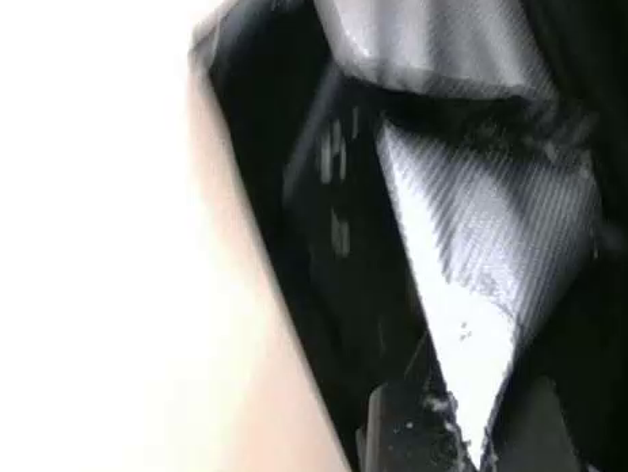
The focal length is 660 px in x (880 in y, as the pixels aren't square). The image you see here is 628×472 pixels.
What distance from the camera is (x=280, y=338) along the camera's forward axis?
336 mm

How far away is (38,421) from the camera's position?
12.35 inches

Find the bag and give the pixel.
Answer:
[493,221]

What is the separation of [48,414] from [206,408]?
0.070 m

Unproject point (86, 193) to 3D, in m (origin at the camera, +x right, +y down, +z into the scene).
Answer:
(-0.100, -0.013, 0.312)

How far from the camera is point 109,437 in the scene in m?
0.322

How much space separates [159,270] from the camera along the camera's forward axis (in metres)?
0.319

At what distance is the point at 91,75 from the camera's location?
1.014ft

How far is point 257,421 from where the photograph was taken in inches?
13.33

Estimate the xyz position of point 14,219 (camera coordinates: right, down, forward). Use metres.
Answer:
(-0.128, -0.005, 0.306)

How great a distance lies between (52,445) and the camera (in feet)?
1.036

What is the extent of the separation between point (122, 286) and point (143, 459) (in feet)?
0.210

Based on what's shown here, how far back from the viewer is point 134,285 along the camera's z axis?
0.318 m

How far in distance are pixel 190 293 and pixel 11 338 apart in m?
0.078

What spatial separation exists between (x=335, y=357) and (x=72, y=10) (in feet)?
0.543
